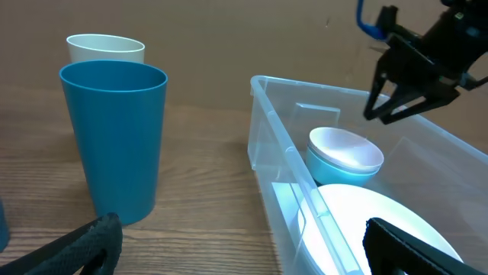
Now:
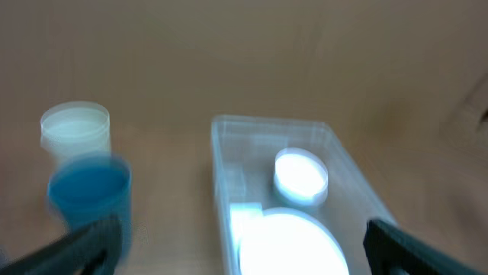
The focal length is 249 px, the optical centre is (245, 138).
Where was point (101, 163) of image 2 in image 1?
[132, 64]
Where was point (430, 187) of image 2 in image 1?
out of view
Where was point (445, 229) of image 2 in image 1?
out of view
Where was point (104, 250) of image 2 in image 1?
on the gripper
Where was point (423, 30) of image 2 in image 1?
out of view
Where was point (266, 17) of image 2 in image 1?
out of view
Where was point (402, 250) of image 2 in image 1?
on the gripper
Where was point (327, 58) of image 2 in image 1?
hidden
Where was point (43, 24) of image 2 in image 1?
out of view
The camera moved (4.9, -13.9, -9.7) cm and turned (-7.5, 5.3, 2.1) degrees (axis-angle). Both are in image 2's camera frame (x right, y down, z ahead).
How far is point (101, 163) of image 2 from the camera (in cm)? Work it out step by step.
Same point in image 1: (132, 64)
Lens distortion: small
With the camera's turn undone = (132, 64) rotated by (7.5, -5.3, -2.1) degrees = (93, 27)
Disparity in y = 27 - 163 = -136 px
Pixels from centre = 27 - 138 = -111 px
Depth = (focal length × move down - pixels from centre × move ahead) / disparity = (249 × (-13.9) - (-111) × (-9.7)) / (-136) = (-3461.1 - 1076.7) / (-136) = -4537.8 / (-136) = 33.4 cm
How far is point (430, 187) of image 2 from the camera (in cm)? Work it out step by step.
Same point in image 1: out of view, so can't triangulate
Estimated depth ≈ 72.4 cm
